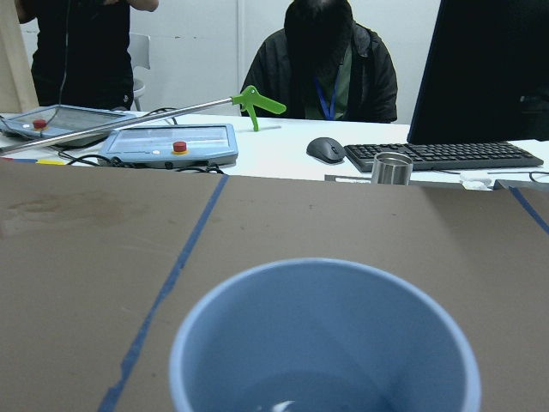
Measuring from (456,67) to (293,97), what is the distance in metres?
0.844

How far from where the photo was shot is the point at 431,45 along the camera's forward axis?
54.0 cm

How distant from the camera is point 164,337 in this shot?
301 millimetres

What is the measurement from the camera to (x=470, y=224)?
18.41 inches

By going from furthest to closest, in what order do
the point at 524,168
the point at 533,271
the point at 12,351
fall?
the point at 524,168, the point at 533,271, the point at 12,351

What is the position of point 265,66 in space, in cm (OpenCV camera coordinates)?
(-3.5, -47.6, 136.7)

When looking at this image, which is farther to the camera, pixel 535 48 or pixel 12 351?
pixel 535 48

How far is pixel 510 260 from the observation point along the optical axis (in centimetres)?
40.5

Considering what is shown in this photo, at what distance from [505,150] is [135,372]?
978 mm

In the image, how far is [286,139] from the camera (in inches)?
41.31

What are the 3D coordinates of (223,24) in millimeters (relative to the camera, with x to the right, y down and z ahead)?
(-297, -1028, 2264)

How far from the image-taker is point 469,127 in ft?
2.014

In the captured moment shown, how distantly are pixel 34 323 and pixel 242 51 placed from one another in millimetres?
2241

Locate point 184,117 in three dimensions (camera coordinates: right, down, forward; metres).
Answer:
(-0.257, -0.248, 1.123)

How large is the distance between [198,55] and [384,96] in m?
1.378

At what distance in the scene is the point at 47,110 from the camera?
1.118 m

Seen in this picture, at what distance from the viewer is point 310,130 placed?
1125mm

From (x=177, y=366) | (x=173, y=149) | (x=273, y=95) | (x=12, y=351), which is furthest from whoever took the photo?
(x=273, y=95)

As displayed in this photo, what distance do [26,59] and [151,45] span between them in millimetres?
1250

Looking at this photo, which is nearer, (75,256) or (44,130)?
(75,256)

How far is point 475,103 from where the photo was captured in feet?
1.951

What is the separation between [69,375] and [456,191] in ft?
1.626
